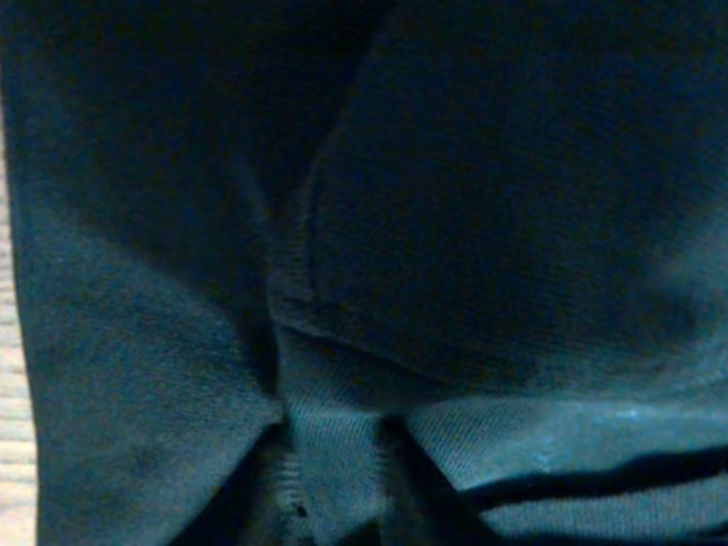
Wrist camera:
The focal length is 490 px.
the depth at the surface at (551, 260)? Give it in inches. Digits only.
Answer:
3.3
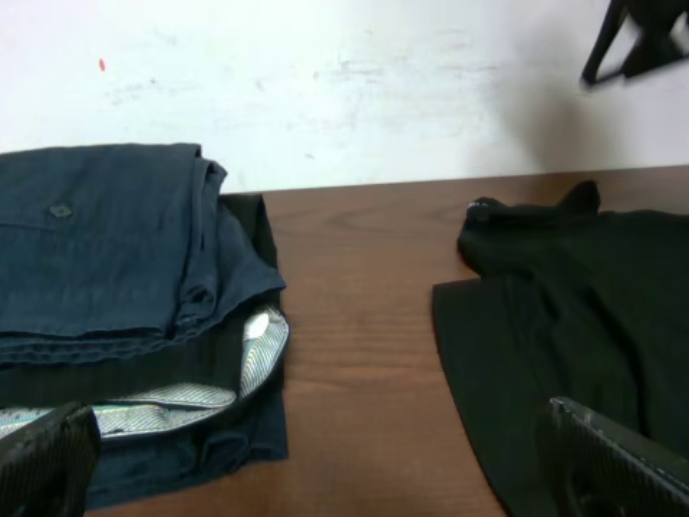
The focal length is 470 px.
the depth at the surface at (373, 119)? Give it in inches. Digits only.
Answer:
22.3
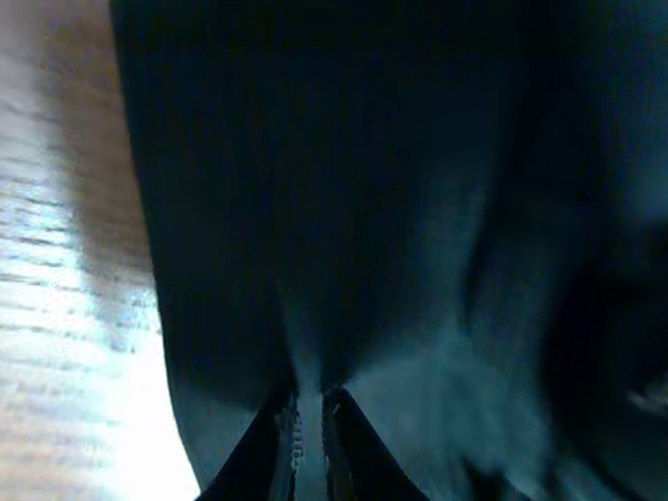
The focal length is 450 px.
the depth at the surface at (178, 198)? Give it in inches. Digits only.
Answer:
3.3
